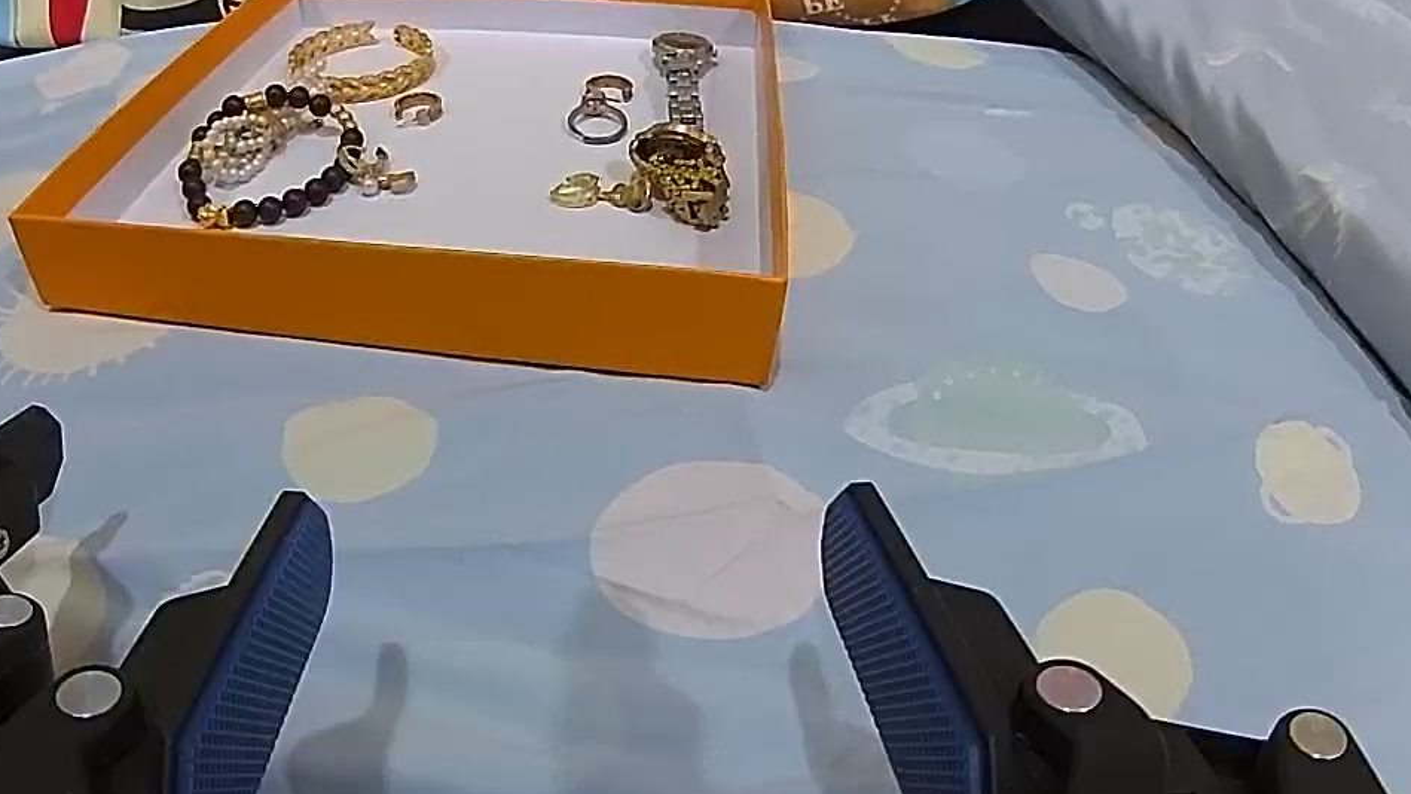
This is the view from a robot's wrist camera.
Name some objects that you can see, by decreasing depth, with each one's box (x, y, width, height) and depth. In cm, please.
- gold bracelet: [285, 21, 152, 82]; 35.0 cm
- silver wristwatch: [653, 31, 62, 101]; 34.4 cm
- ring: [565, 95, 64, 51]; 31.9 cm
- black bead bracelet: [177, 85, 189, 144]; 30.4 cm

